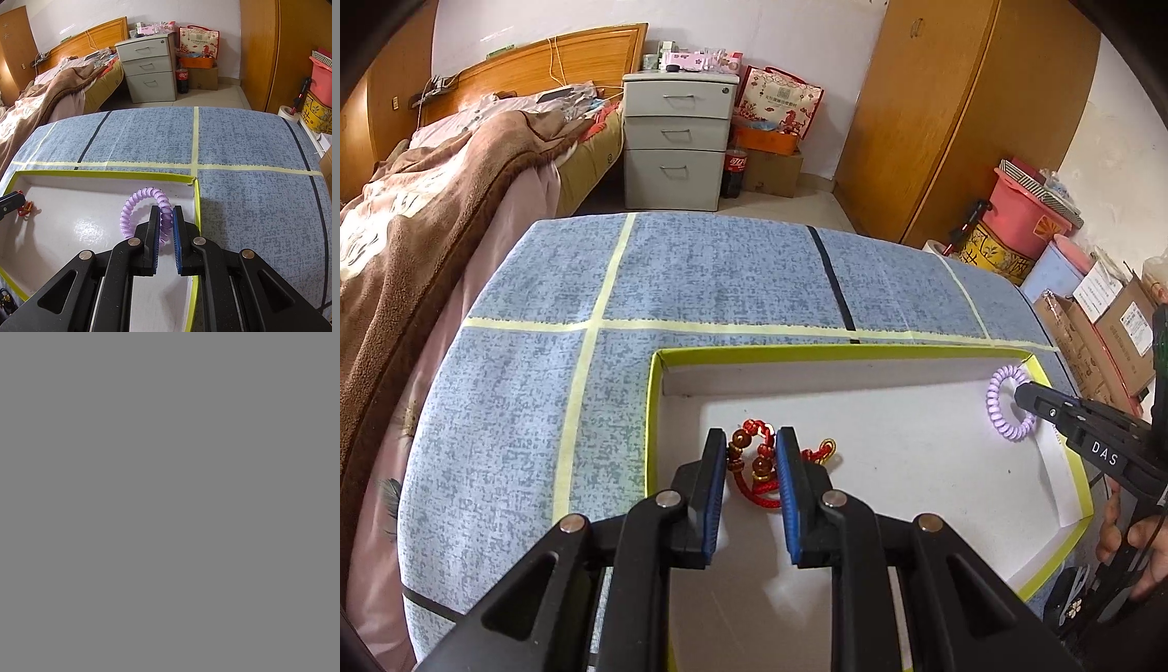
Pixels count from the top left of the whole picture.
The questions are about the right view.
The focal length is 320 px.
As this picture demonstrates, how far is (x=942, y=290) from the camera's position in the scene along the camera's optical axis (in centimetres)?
25.0

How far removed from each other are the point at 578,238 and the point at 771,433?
204 millimetres

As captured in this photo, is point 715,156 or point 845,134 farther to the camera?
point 845,134

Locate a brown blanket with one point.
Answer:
(416,206)

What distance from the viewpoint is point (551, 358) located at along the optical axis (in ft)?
0.483

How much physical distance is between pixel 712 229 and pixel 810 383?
15.4cm

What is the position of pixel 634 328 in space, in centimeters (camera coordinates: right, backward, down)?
(-6.3, -16.8, -1.5)

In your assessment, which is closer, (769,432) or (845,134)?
(769,432)

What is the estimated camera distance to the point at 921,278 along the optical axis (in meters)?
0.253

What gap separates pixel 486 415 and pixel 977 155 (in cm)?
118.2

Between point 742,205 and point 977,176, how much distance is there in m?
0.957

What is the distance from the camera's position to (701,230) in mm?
235

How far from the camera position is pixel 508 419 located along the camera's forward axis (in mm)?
121

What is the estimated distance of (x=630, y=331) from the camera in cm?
16.7

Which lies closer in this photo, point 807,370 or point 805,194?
point 807,370

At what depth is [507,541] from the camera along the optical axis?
0.290ft

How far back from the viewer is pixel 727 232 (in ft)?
0.782

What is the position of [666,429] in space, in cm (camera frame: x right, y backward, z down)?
(-3.7, -13.6, 3.3)
